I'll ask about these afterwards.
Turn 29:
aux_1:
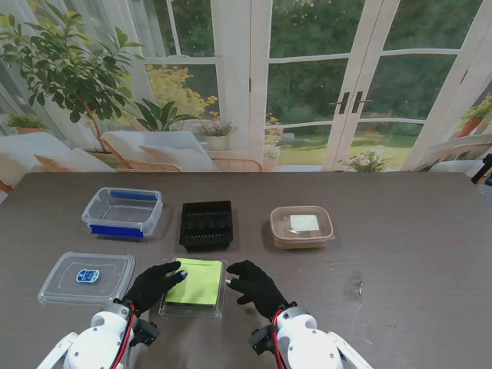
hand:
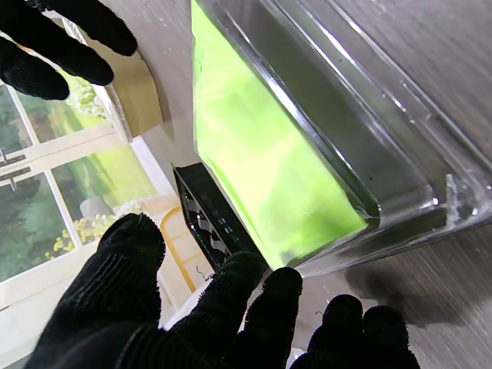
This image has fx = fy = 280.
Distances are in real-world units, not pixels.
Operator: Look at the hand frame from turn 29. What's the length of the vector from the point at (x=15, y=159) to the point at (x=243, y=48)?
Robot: 652 mm
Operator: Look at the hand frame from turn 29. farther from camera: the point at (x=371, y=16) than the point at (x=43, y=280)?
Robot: nope
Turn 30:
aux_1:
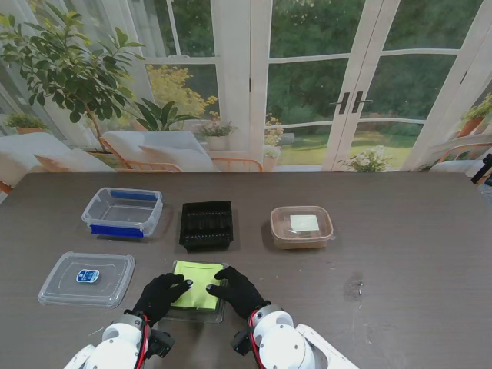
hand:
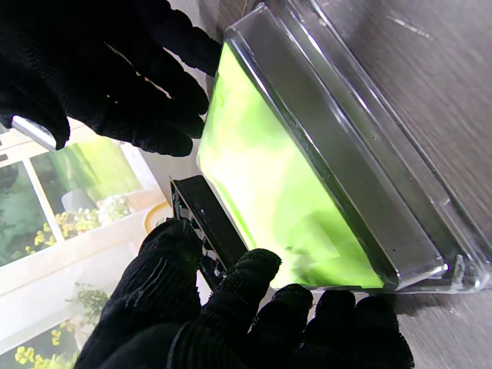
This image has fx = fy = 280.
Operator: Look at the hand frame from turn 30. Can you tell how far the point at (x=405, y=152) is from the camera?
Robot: 94 mm
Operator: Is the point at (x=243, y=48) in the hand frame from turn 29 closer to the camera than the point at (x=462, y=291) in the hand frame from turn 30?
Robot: nope
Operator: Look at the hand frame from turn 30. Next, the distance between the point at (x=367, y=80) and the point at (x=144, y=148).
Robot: 131 mm
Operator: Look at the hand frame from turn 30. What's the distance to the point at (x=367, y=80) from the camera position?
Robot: 94 mm
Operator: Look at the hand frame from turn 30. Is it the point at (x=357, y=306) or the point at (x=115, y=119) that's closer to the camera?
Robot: the point at (x=357, y=306)
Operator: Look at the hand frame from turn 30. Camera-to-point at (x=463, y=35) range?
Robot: 74 mm
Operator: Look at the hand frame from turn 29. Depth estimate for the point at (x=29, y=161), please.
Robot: 577 mm
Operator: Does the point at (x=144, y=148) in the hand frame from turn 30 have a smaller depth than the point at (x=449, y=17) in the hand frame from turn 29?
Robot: nope
